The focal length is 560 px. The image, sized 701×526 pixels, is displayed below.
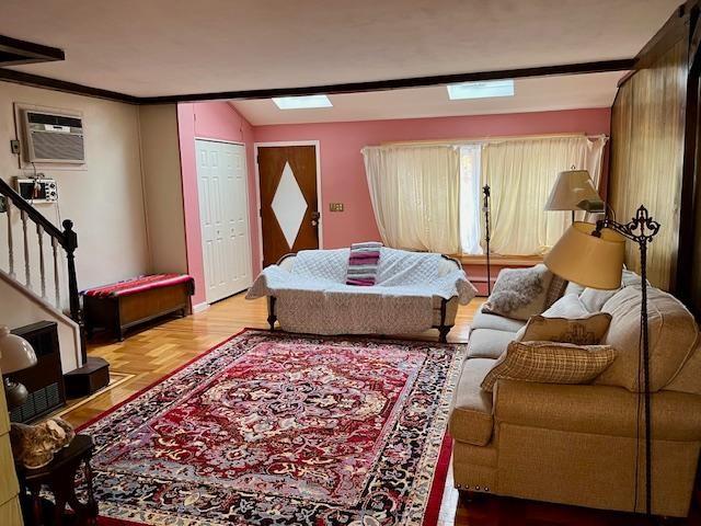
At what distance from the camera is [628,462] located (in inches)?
90.1

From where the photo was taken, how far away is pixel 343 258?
19.2ft

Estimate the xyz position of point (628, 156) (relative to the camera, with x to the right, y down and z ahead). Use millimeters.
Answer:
(2294, -882, 4613)

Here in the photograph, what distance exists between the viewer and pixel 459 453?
2.46 m

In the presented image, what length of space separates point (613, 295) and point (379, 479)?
1607mm

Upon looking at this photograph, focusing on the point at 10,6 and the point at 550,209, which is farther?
the point at 550,209

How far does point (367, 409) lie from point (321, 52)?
8.20 feet

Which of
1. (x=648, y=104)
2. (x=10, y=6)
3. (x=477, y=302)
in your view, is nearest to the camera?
(x=10, y=6)

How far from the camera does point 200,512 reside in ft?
8.23

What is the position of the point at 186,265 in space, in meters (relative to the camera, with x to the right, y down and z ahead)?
(-1.85, 0.03, 6.30)

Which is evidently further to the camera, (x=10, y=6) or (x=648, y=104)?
(x=648, y=104)

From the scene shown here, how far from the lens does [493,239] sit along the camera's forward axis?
6.86 metres

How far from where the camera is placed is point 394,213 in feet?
23.5

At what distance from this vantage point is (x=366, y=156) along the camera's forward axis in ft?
23.5

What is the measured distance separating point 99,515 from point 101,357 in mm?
2523

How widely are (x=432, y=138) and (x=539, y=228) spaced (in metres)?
1.72

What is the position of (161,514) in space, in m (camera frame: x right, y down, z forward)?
(-0.84, 1.12, 2.50)

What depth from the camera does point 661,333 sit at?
2.26 meters

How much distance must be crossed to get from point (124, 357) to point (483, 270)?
14.2 ft

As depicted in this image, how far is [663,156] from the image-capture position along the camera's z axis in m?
3.37

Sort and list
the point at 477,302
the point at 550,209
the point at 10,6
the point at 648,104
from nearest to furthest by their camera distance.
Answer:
the point at 10,6 < the point at 648,104 < the point at 550,209 < the point at 477,302

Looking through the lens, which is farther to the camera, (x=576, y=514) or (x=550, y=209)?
(x=550, y=209)

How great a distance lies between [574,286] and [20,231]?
4.42 meters
